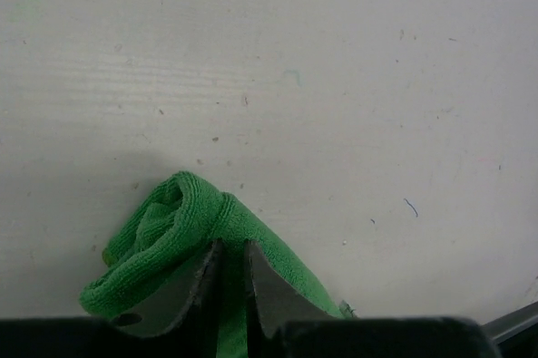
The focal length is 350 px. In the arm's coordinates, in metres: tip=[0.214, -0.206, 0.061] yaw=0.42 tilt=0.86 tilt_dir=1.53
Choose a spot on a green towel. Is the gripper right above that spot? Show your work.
Green towel: pixel (161, 238)
Going straight down, the gripper lands at: (234, 244)
Offset right in the picture ≈ -0.029 m
Offset up in the picture ≈ 0.004 m
Picture right, in the arm's axes = (cos(yaw), sin(yaw)) = (cos(0.42), sin(0.42)) = (0.913, 0.408)
Picture up, in the arm's axes = (-sin(yaw), cos(yaw)) = (-0.408, 0.913)
Move = offset right · picture right + offset up · picture up = -0.029 · (0.913, 0.408) + 0.004 · (-0.408, 0.913) = (-0.028, -0.008) m
Goal = tip + move = (0.214, -0.206) + (-0.028, -0.008) = (0.186, -0.214) m
Length of the move = √((-0.028)² + (-0.008)²) = 0.029 m
Lined up (within 0.02 m)? 0.029 ≥ 0.02, so no
